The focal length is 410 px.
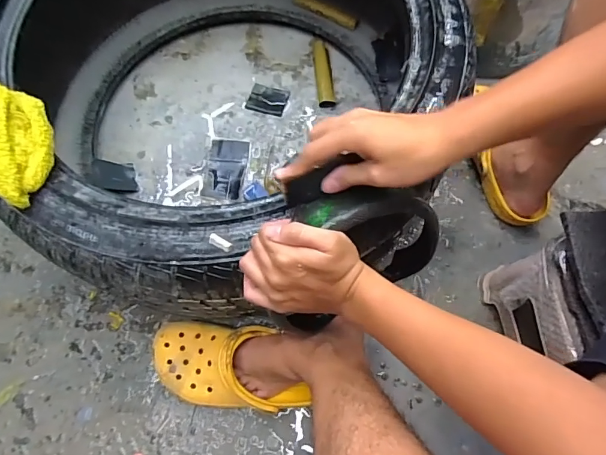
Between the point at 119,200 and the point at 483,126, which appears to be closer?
the point at 483,126

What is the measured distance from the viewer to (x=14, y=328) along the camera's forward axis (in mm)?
638

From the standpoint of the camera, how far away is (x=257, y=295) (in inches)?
15.49

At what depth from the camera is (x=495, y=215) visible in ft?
2.245

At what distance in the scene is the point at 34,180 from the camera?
430mm

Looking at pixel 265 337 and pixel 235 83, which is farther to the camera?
pixel 235 83

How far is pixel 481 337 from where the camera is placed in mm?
303

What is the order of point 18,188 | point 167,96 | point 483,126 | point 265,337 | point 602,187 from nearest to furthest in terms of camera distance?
1. point 483,126
2. point 18,188
3. point 265,337
4. point 602,187
5. point 167,96

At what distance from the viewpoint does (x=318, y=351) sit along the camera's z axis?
0.477 meters

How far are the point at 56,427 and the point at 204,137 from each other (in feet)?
1.670

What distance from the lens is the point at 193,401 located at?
562 mm

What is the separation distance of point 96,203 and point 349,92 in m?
0.524

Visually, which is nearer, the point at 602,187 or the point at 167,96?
the point at 602,187

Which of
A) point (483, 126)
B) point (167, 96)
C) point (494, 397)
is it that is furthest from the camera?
point (167, 96)

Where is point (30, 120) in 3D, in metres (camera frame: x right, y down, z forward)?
(-0.297, -0.116, 0.450)

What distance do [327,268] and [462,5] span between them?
16.03 inches

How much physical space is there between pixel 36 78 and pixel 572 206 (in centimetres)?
96.6

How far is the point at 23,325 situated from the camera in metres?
0.639

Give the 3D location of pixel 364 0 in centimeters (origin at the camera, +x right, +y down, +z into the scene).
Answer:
(11.8, -43.5, 79.4)

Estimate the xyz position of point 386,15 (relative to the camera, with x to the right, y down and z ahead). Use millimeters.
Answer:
(157, -400, 781)

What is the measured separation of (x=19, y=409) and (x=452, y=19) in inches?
31.45

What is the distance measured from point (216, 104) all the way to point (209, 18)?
192 mm

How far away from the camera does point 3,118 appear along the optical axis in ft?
1.381
